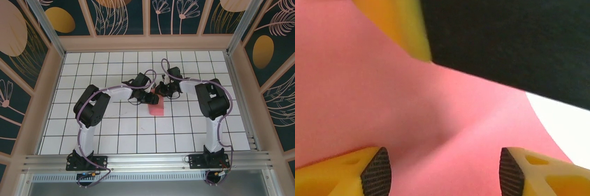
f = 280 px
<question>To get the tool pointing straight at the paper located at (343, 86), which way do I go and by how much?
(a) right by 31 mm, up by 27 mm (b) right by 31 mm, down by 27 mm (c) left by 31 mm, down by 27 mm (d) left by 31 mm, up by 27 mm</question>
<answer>d</answer>
